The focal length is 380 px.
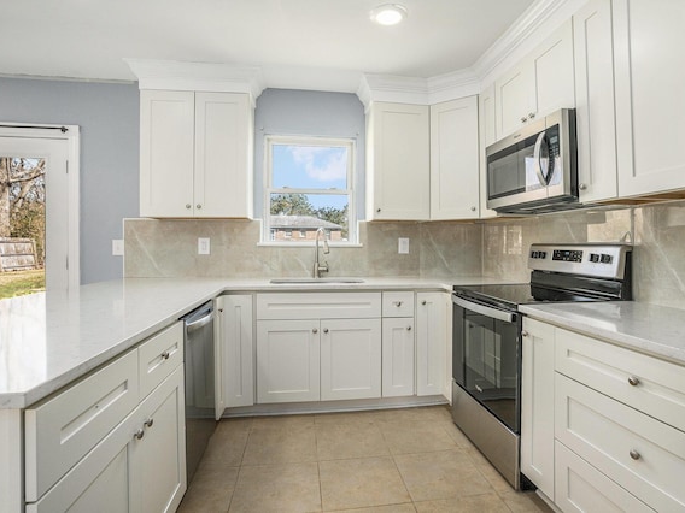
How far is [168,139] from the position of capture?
273 cm

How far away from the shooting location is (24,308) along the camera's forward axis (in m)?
1.51

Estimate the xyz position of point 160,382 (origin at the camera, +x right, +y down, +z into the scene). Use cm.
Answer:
(-64, 45, 137)

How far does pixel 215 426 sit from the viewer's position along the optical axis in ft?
7.59

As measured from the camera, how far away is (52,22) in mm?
2249

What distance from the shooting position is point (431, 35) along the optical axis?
7.44 ft

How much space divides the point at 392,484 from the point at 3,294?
124 inches

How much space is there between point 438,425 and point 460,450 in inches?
11.8

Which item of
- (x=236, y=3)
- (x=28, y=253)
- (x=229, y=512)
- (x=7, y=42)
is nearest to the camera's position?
(x=229, y=512)

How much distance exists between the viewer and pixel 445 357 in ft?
8.37

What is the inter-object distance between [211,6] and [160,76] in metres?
0.87

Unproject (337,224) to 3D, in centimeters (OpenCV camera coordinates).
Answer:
(-4, -27, 321)

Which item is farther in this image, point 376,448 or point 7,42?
point 7,42

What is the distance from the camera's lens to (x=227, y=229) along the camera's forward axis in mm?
3047

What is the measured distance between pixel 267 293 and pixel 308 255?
0.68 meters

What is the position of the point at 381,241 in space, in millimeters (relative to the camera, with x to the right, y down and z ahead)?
(332, -126, 3142)

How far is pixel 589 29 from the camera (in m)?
1.63

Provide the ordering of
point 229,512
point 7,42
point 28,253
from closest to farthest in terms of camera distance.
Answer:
1. point 229,512
2. point 7,42
3. point 28,253

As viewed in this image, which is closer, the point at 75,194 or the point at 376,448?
the point at 376,448

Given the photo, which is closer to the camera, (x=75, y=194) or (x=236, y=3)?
(x=236, y=3)

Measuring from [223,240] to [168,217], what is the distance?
438mm

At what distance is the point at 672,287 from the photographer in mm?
1522

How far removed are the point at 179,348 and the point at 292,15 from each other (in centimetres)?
183
